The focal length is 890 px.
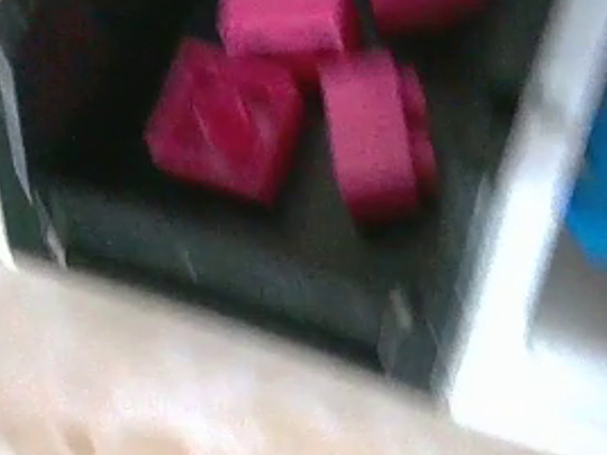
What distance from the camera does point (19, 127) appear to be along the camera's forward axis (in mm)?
209

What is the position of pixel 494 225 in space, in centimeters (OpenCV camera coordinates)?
(3.7, 0.0, 17.3)

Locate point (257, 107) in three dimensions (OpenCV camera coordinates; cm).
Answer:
(-1.3, -3.2, 24.3)

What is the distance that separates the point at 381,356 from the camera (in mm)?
206

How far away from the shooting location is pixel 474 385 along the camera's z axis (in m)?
0.197

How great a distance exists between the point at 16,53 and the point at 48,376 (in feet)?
0.333

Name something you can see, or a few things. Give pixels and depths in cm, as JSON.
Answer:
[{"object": "colour-sorted bins", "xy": [508, 288], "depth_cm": 17.9}]

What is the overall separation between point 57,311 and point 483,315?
135 mm

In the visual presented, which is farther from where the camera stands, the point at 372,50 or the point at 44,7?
the point at 372,50

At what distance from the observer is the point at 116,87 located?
0.243 metres

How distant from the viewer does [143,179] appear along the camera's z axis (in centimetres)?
26.4

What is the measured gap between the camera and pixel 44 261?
232mm

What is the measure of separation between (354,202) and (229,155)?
3.6cm

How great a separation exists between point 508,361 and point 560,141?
5.0 cm

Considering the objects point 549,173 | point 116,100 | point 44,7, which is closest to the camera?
point 549,173

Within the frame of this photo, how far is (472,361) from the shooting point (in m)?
0.193

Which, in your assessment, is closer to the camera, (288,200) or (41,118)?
(41,118)

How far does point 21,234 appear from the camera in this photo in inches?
9.00
